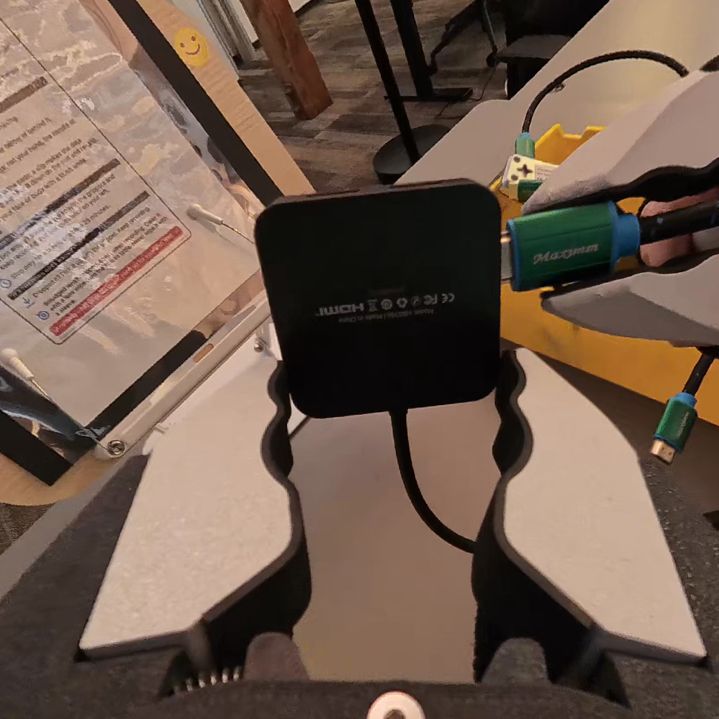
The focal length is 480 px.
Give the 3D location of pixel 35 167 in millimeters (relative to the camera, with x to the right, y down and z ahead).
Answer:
(-211, -125, 347)

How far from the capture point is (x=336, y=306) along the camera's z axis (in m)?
0.124

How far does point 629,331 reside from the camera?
0.411 ft

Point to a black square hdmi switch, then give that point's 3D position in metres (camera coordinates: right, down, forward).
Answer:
(378, 297), at (0.006, -0.015, 0.122)

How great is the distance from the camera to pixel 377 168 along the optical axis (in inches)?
85.57

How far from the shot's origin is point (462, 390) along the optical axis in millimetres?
132

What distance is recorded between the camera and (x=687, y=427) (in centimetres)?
24.2

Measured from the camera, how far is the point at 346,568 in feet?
1.249

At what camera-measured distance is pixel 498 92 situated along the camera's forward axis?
2325 millimetres

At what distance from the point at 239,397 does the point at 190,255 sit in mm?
320

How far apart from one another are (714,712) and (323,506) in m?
0.398

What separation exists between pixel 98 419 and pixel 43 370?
4.8 centimetres

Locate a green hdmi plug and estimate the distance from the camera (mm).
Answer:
[565, 245], 122 mm

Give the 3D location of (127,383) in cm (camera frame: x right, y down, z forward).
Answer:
(-17.2, 2.0, 38.0)

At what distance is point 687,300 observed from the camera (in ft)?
0.389
